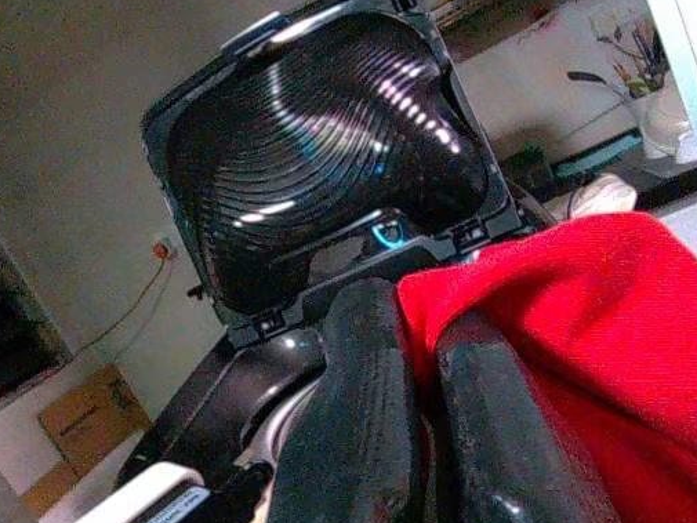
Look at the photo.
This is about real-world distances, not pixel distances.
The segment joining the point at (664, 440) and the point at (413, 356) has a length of 43 mm.
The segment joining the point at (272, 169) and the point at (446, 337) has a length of 767 mm.
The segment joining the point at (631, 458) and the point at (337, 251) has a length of 768 mm.
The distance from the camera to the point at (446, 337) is 77 mm.
